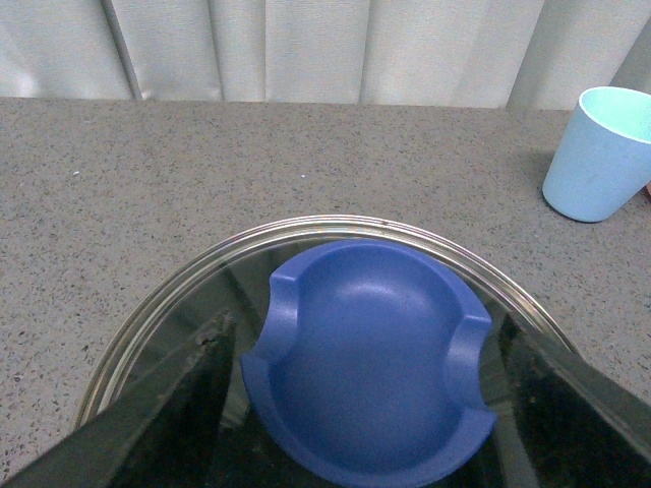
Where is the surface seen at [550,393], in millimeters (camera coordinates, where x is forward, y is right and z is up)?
(80, 45, -29)

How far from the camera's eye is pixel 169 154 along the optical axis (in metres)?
0.35

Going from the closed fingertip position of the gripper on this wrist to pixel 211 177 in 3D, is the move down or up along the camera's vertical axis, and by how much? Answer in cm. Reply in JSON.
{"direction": "up", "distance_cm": 7.8}

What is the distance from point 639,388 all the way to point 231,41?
40.8 cm

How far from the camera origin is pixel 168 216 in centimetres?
29.5

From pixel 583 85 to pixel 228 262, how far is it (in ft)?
1.49

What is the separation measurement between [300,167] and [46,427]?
0.25 metres

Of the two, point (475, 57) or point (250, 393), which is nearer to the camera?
point (250, 393)

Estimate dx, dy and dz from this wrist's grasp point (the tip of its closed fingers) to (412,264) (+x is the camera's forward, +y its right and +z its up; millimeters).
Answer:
(3, 12, 15)

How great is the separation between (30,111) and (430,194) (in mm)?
377

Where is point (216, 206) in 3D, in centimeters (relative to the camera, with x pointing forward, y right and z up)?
(30.5, -8.2, 3.3)

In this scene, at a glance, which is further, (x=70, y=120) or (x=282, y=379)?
(x=70, y=120)

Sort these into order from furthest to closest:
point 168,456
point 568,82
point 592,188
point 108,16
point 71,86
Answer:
point 568,82 > point 71,86 > point 108,16 > point 592,188 > point 168,456

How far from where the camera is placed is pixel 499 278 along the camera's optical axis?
154 mm

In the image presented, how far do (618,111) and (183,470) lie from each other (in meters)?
0.38

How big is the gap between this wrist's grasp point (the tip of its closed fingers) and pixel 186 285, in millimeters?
76

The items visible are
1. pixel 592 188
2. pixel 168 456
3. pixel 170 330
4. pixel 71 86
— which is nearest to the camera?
pixel 168 456

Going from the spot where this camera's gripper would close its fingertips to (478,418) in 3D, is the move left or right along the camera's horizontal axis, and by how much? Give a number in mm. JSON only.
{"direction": "right", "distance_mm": 20}

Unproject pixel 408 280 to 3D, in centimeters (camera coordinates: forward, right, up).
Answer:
(9.9, 2.0, -0.7)

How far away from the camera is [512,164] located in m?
0.37

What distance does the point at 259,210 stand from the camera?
30.6 cm

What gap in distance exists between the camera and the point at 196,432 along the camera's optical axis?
0.08 meters

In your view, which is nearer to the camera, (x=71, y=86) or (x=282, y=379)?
(x=282, y=379)

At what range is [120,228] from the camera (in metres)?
0.28

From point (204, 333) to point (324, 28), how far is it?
0.35 m

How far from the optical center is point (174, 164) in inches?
13.29

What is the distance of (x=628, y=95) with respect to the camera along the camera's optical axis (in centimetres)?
30.5
